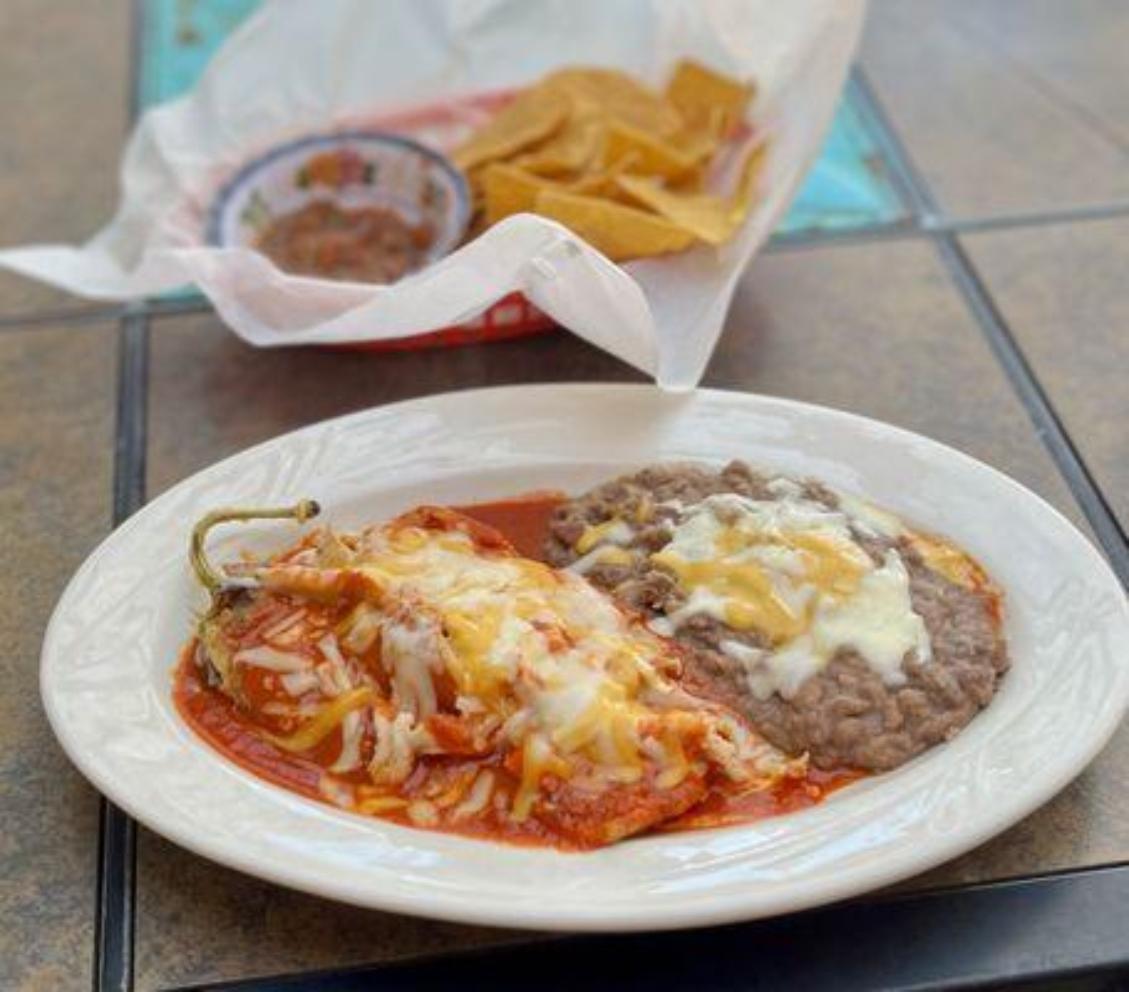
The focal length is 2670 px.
How far away does the refried beans sit from the point where this was shot in mm?
=> 766 millimeters
In this picture, how far from the camera is the food on plate seen at (594, 655) in mm?
=> 745 millimeters
How far away does the tortilla chip seen at (614, 226) sit from the point where this was shot in mm?
=> 946 millimeters
closer one? the pile of tortilla chips / the red sauce seen at (487, 824)
=> the red sauce
